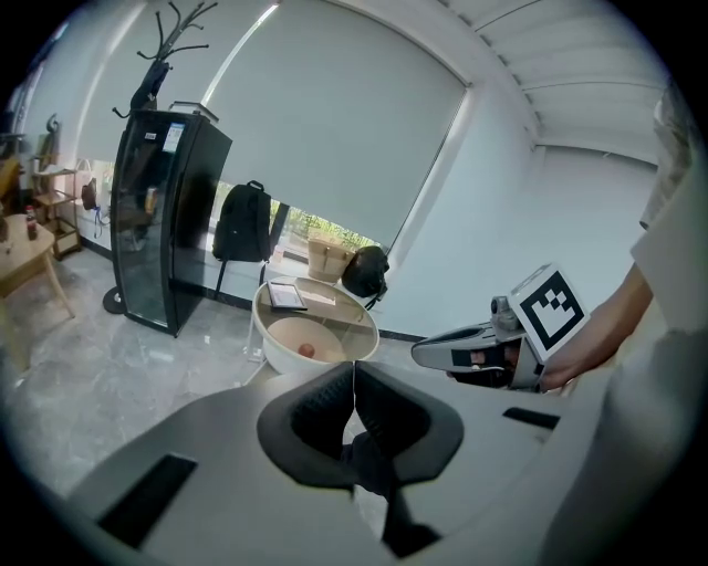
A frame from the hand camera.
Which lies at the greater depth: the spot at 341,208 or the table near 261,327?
The spot at 341,208 is further.
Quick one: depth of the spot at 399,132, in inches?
Somewhere near 40.1in.
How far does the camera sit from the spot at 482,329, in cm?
17.2cm or so.
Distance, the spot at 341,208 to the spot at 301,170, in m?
Around 0.390m.
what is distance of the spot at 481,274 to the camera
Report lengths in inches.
Roughly 60.3in.
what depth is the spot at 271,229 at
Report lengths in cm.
115.3cm or so.
